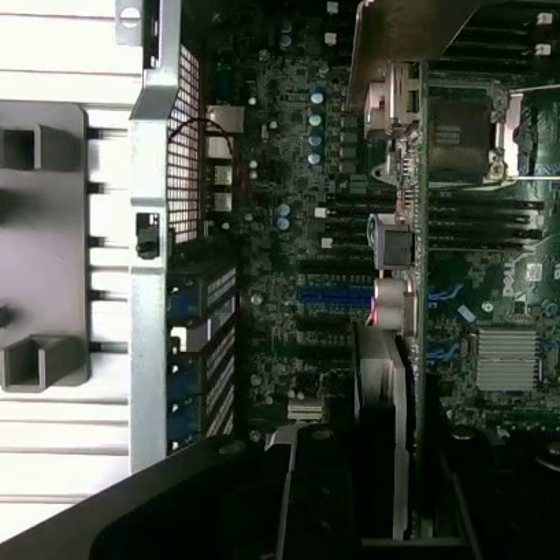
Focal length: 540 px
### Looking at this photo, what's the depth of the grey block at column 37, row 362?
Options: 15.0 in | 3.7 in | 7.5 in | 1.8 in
15.0 in

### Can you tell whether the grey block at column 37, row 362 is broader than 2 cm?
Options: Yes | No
Yes

